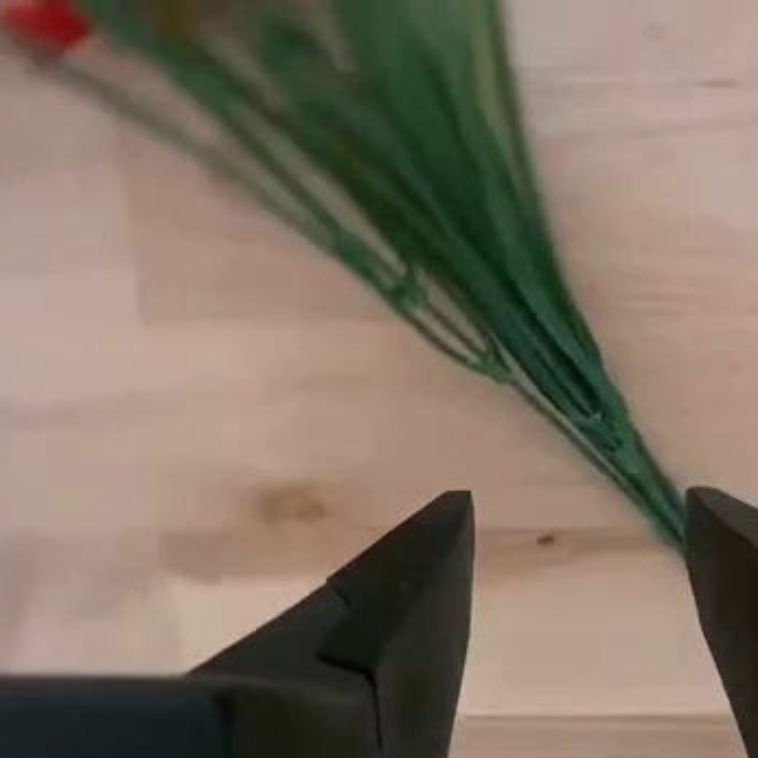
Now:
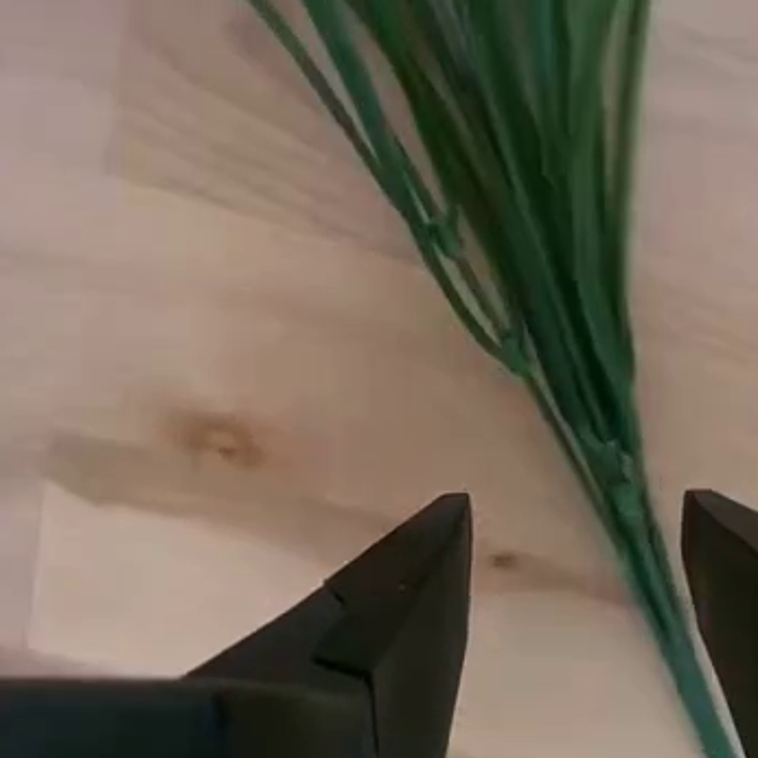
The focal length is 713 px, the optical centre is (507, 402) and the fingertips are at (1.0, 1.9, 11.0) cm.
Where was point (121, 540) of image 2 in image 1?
[236, 607]
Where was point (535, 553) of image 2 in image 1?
[570, 526]
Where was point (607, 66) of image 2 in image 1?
[491, 119]
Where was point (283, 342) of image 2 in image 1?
[318, 414]
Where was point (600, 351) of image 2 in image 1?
[565, 344]
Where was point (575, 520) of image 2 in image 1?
[593, 490]
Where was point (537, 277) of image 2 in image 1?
[494, 301]
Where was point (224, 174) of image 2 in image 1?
[231, 296]
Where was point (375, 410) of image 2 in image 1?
[405, 447]
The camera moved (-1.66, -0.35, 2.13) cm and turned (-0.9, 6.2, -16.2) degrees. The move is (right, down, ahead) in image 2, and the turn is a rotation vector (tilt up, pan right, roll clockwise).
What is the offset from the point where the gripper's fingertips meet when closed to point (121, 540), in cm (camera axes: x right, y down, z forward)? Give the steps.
In image 1: (236, 607)
Lens distortion: small
With the camera's turn undone = (236, 607) rotated by (0.9, -6.2, 16.2) degrees = (97, 507)
Parallax in y = 507 − 540 = -33 px
Pixels from centre = 507 − 402 = 105 px
Depth = (focal length × move down − pixels from centre × move ahead) ÷ parallax = (713 × (-0.35) − 105 × 2.13) ÷ (-33) = (-249.55 − 223.65) ÷ (-33) = -473.2 ÷ (-33) = 14.3 cm
Right of the camera = (x − centre x) × depth ÷ focal length = (121 − 507) × 14.3 ÷ 713 = -7.7 cm
Down from the camera = (y − centre y) × depth ÷ focal length = (540 − 402) × 14.3 ÷ 713 = 2.8 cm
Offset = (right, down, depth) − fingertips = (-7.7, 2.8, 14.3) − (1.0, 1.9, 11.0) = (-8.7, 0.9, 3.3) cm
Is that point where the fingertips would close? no
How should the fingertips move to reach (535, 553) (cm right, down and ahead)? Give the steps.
In image 1: (570, 526)
Lens distortion: small
With the camera's turn undone = (570, 526) rotated by (0.9, -6.2, 16.2) degrees = (458, 516)
Parallax in x = 458 − 535 = -77 px
Pixels from centre = 458 − 507 = -49 px
Depth = (focal length × move right − pixels from centre × move ahead) ÷ parallax = (713 × (-1.66) − (-49) × 2.13) ÷ (-77) = (-1183.58 − (-104.37)) ÷ (-77) = -1079.21 ÷ (-77) = 14.0 cm
Right of the camera = (x − centre x) × depth ÷ focal length = (535 − 507) × 14.0 ÷ 713 = 0.5 cm
Down from the camera = (y − centre y) × depth ÷ focal length = (553 − 402) × 14.0 ÷ 713 = 3.0 cm
Offset = (right, down, depth) − fingertips = (0.5, 3.0, 14.0) − (1.0, 1.9, 11.0) = (-0.5, 1.1, 3.0) cm
Is that point where the fingertips would close? no
